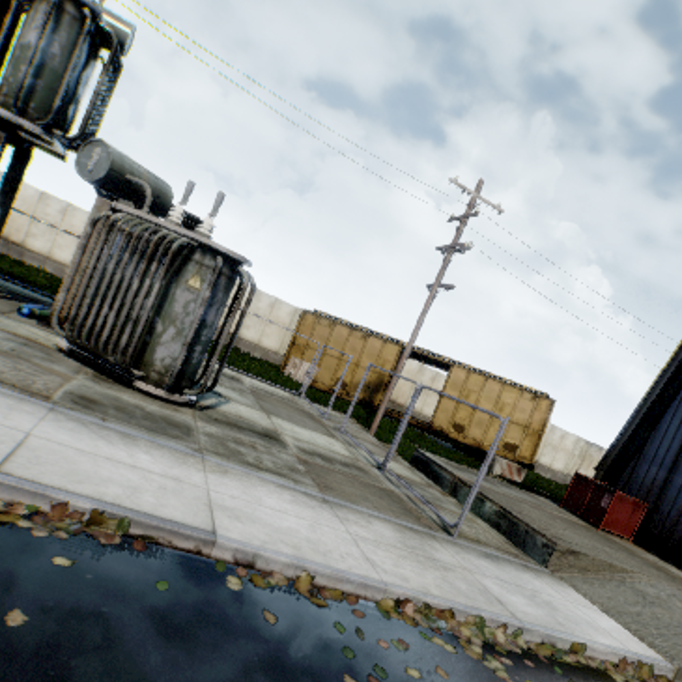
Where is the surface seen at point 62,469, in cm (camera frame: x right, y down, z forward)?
(-258, 124, 571)

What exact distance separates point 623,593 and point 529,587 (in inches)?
98.4

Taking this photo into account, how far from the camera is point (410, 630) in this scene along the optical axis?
556 cm

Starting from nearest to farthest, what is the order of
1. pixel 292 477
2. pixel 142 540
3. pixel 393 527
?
pixel 142 540
pixel 393 527
pixel 292 477

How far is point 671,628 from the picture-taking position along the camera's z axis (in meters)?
8.32

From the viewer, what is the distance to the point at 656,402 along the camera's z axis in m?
17.3

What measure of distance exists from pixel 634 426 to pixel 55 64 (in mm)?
17402

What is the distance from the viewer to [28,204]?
31420 mm

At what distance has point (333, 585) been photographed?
5.79 meters

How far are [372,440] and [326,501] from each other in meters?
10.4

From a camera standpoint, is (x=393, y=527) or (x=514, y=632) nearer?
(x=514, y=632)

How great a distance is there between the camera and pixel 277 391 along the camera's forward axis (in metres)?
21.3

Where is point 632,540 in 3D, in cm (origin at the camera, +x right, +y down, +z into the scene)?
(825, 567, 1568)

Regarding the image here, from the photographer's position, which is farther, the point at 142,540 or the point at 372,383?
the point at 372,383

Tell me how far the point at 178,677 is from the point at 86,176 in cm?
1031

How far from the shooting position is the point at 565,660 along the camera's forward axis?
250 inches

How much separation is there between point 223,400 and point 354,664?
997cm

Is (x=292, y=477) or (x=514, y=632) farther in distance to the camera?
(x=292, y=477)

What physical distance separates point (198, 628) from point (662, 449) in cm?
1600

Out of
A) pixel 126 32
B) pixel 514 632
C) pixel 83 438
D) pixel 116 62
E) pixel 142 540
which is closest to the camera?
pixel 142 540

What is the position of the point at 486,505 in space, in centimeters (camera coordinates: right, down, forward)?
(318, 360, 1239)

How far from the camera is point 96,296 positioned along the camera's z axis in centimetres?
1165

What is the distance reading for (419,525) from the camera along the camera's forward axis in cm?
936
